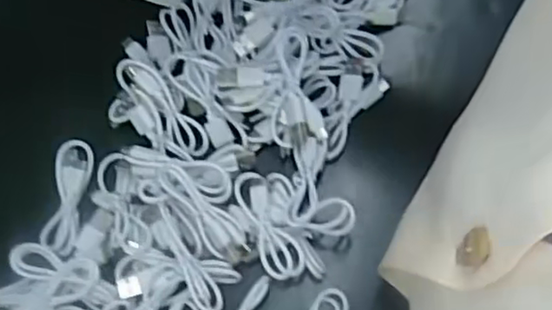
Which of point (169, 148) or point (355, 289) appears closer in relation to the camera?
point (169, 148)

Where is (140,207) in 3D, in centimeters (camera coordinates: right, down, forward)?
(-8.5, 3.4, 39.0)

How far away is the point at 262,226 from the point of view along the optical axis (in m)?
0.369

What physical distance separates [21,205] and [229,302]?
0.337 m

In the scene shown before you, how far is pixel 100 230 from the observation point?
15.36 inches

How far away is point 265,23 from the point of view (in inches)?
16.27

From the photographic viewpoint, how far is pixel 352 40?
0.426m

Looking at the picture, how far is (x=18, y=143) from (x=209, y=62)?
282mm

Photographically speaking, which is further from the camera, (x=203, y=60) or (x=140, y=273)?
(x=203, y=60)

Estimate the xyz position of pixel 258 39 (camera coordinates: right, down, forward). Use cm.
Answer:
(-1.1, -7.4, 41.6)

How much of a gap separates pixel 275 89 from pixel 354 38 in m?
0.071

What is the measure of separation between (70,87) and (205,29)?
0.203 m

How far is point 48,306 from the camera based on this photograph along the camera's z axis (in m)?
0.363

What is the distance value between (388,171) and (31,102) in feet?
1.076

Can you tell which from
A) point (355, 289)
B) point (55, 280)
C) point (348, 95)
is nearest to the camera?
point (55, 280)

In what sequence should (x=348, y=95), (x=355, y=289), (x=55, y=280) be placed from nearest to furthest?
(x=55, y=280) < (x=348, y=95) < (x=355, y=289)

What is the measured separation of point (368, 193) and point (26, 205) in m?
0.343

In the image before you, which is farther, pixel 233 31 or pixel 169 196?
pixel 233 31

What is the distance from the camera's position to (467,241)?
26.8 centimetres

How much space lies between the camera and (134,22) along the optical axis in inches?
21.02

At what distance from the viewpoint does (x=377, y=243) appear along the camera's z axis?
0.546 metres

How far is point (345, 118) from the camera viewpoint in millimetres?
410

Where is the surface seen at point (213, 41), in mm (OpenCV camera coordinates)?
(-42, -75, 428)
